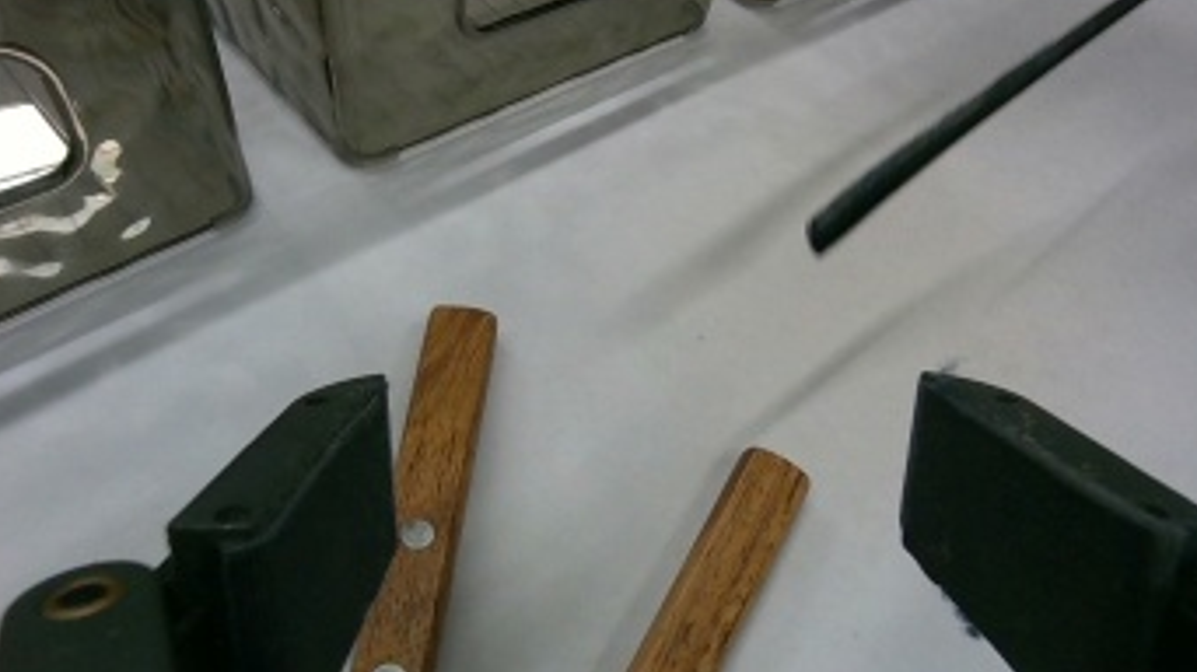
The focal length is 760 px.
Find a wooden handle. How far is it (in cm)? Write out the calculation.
Location: (729, 565)
Edges: (661, 612), (726, 646)
Size in the image = √((726 - 661)² + (646 - 612)²) = 73 px
Real size ≈ 1.4 cm
Distance = focal length × real size / size in the image = 760 × 1.4 / 73 = 14.6 cm
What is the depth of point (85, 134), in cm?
15.1
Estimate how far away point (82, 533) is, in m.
0.146
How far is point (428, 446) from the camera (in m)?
0.153
